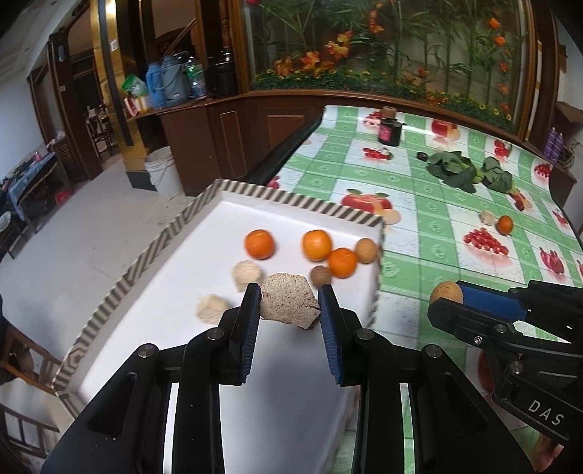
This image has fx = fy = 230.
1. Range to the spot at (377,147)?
48.1 centimetres, roughly.
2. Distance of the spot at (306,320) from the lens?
Its depth is about 11.1 centimetres.
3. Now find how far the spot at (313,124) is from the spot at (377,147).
It's about 19.9 centimetres.
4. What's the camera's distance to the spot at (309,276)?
I'd estimate 22.1 centimetres.
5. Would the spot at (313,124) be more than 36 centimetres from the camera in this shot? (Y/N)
Y.
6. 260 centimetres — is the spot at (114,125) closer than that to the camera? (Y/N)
Y.
